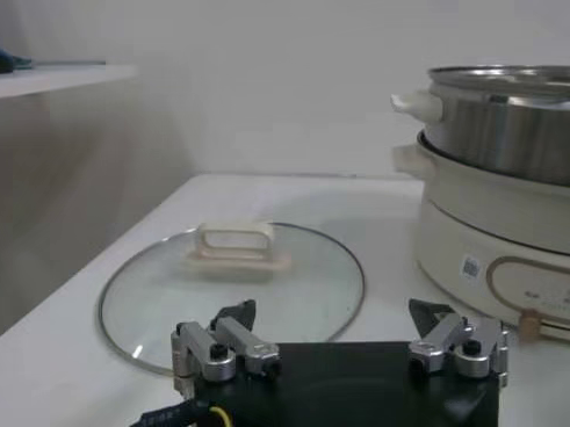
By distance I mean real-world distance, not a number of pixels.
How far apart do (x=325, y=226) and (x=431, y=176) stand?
21.1 cm

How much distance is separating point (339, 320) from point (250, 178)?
44.6 centimetres

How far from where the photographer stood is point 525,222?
29.6 centimetres

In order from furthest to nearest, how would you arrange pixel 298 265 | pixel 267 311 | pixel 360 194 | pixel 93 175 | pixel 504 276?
pixel 93 175 → pixel 360 194 → pixel 298 265 → pixel 267 311 → pixel 504 276

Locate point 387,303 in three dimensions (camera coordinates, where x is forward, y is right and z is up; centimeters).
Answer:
(39.2, 10.8, -9.4)

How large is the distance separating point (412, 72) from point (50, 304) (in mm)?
629

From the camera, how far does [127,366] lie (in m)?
0.327

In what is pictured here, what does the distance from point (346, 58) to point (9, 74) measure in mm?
483

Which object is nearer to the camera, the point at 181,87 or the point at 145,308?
the point at 145,308

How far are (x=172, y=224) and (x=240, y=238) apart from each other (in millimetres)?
189

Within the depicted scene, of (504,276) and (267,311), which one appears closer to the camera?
(504,276)

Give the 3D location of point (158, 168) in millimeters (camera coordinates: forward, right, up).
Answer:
(803, -257, 91)

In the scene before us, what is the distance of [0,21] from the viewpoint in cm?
72.4

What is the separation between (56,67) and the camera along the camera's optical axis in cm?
57.2

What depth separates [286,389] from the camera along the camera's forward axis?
0.143 meters

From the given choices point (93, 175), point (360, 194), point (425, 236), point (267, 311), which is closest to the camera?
point (267, 311)

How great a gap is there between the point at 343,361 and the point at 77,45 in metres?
0.788

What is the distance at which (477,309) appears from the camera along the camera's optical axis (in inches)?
13.91

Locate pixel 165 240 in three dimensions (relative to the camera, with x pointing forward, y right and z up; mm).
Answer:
(526, -159, -37)

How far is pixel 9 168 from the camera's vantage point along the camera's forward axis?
843mm

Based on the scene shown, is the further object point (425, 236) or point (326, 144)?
point (326, 144)

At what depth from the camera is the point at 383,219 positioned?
22.70 inches

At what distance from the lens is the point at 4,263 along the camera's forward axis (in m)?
0.948
